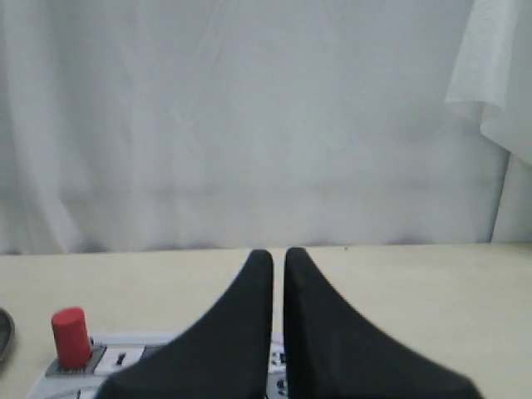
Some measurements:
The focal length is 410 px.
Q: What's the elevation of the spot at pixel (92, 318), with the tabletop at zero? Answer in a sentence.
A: Its height is 0mm.
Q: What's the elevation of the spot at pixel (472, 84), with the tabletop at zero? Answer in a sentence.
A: Its height is 289mm.
